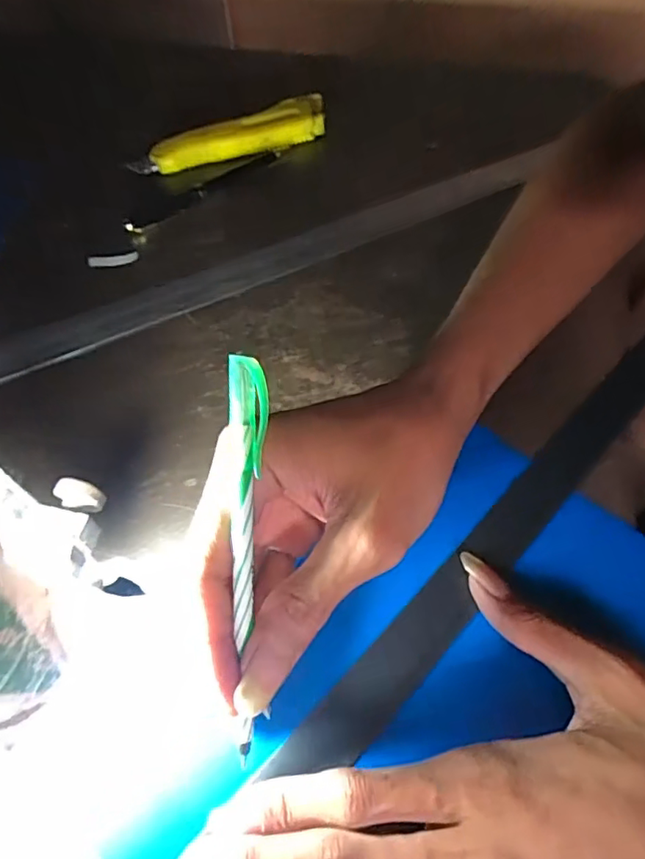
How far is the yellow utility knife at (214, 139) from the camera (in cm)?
42.9
